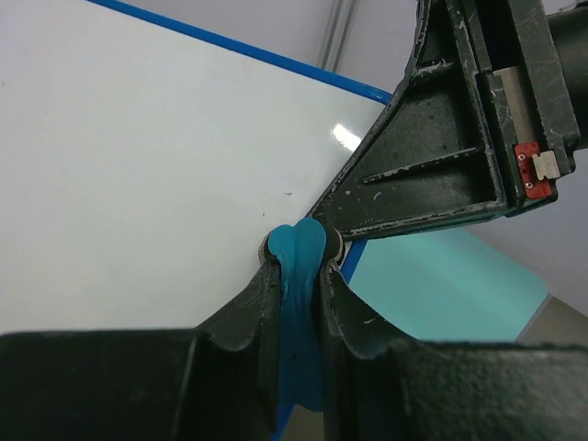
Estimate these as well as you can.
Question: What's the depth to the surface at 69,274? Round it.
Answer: I'd estimate 18 cm.

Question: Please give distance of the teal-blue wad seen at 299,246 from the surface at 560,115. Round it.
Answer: Looks like 10 cm.

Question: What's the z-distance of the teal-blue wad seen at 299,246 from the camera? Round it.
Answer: Maybe 13 cm.

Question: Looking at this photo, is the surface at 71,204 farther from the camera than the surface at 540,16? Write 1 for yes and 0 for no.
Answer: 1

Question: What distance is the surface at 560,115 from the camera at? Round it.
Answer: It's 12 cm away.

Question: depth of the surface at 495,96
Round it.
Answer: Somewhere near 12 cm.

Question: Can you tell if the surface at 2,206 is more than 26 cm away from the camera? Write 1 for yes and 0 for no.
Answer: 0

